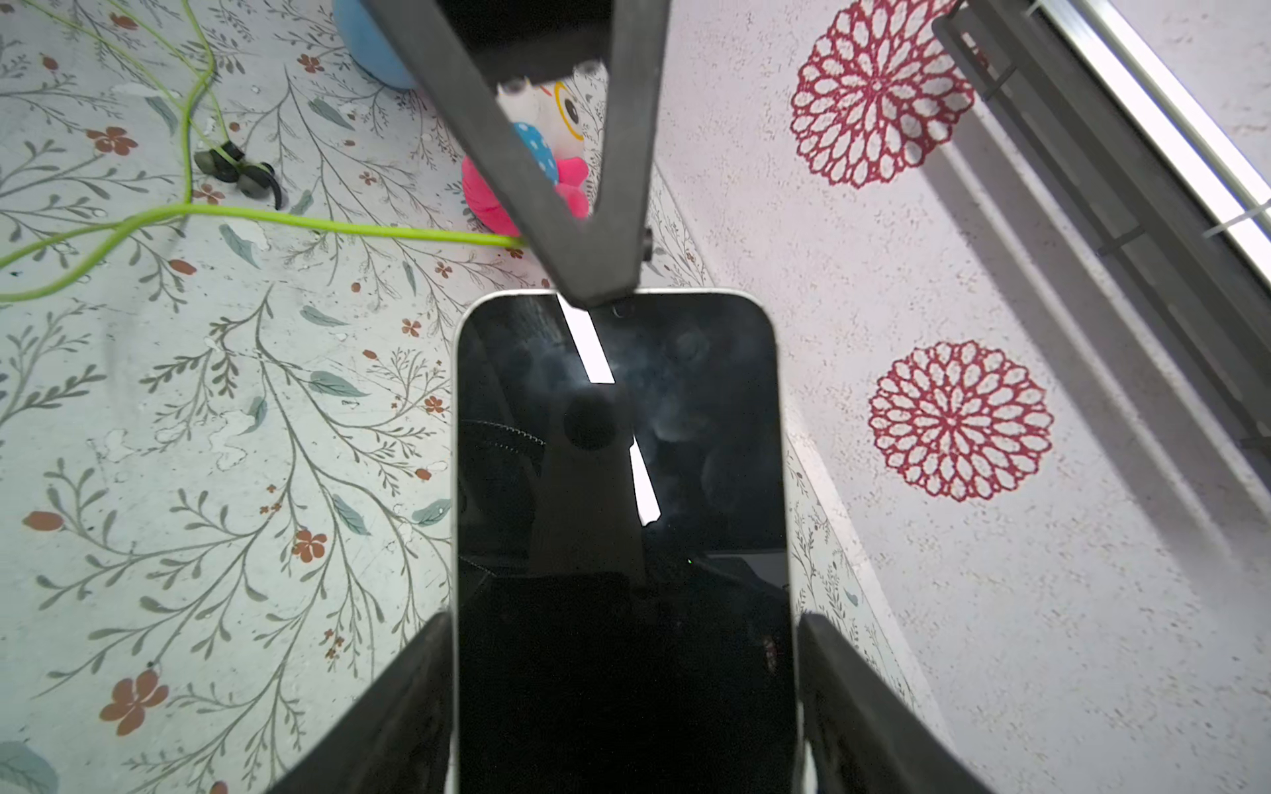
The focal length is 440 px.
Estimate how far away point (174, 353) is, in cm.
23.2
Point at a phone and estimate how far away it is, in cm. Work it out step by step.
Pixel: (624, 640)
Endpoints: (453, 543), (787, 541)
Apparent size = sqrt((787 - 453)**2 + (543 - 541)**2) = 334 px
Physical size ~ 6.8 cm
Depth = focal length * physical size / apparent size = 440 * 6.8 / 334 = 9.0 cm
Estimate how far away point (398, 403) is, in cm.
29.4
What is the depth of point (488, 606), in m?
0.087
